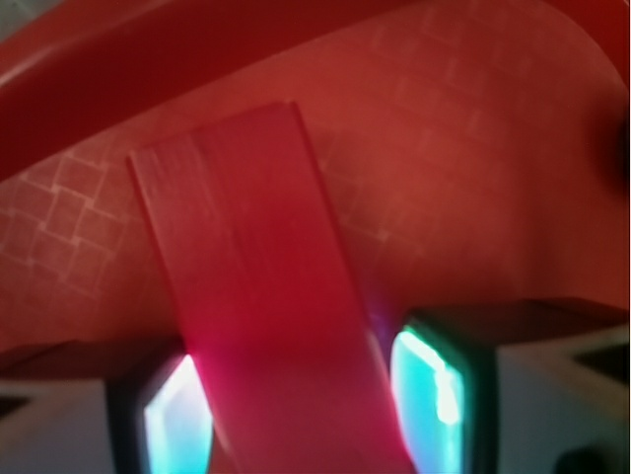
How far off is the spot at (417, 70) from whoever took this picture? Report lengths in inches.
From where the picture was taken, the spot at (417, 70) is about 2.5 in away.
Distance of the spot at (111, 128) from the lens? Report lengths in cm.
Looking through the camera, the spot at (111, 128) is about 6.3 cm away.
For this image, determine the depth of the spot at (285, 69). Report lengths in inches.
The distance from the camera to the spot at (285, 69) is 2.5 in.
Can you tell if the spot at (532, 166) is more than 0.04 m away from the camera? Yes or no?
yes
